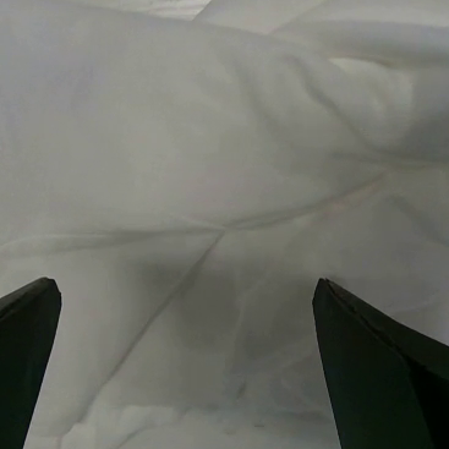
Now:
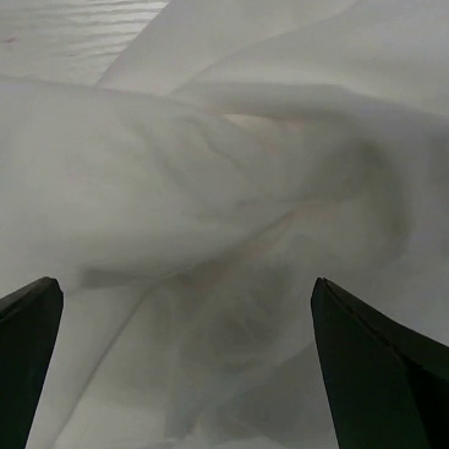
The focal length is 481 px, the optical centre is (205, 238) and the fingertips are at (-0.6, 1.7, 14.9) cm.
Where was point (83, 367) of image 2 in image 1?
[139, 317]
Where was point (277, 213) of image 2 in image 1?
[370, 172]
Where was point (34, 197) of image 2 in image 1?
[116, 135]
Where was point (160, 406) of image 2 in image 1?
[213, 365]
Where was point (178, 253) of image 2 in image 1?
[254, 207]
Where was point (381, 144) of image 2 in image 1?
out of view
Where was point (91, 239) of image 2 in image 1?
[165, 185]
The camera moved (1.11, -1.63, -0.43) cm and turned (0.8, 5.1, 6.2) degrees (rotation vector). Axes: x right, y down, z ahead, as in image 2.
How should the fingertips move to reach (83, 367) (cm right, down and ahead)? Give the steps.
Same point in image 1: (139, 317)
Lens distortion: small
Corrected for the turn = (139, 317) rotated by (-0.8, -5.1, -6.2) degrees = (104, 334)
Parallax in y = 334 - 367 = -33 px
Pixels from centre = 334 - 238 = 96 px
Depth = (focal length * move down - pixels from centre * move ahead) / parallax = (481 * (-1.63) - 96 * (-0.43)) / (-33) = (-784.03 - (-41.28)) / (-33) = -742.75 / (-33) = 22.5 cm
Right of the camera = (x - centre x) * depth / focal length = (83 - 205) * 22.5 / 481 = -5.7 cm
Down from the camera = (y - centre y) * depth / focal length = (367 - 238) * 22.5 / 481 = 6.0 cm
From the fingertips = (right, down, depth) - fingertips = (-5.7, 6.0, 22.5) - (-0.6, 1.7, 14.9) = (-5.1, 4.3, 7.6) cm
Is that point where the fingertips would close? no
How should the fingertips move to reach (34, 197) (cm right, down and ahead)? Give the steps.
Same point in image 1: (116, 135)
Lens distortion: small
Corrected for the turn = (116, 135) rotated by (-0.8, -5.1, -6.2) degrees = (61, 153)
Parallax in y = 153 - 197 = -44 px
Pixels from centre = 153 - 238 = -85 px
Depth = (focal length * move down - pixels from centre * move ahead) / parallax = (481 * (-1.63) - (-85) * (-0.43)) / (-44) = (-784.03 - 36.55) / (-44) = -820.58 / (-44) = 18.6 cm
Right of the camera = (x - centre x) * depth / focal length = (34 - 205) * 18.6 / 481 = -6.6 cm
Down from the camera = (y - centre y) * depth / focal length = (197 - 238) * 18.6 / 481 = -1.6 cm
From the fingertips = (right, down, depth) - fingertips = (-6.6, -1.6, 18.6) - (-0.6, 1.7, 14.9) = (-6.0, -3.3, 3.7) cm
Is that point where the fingertips would close? no
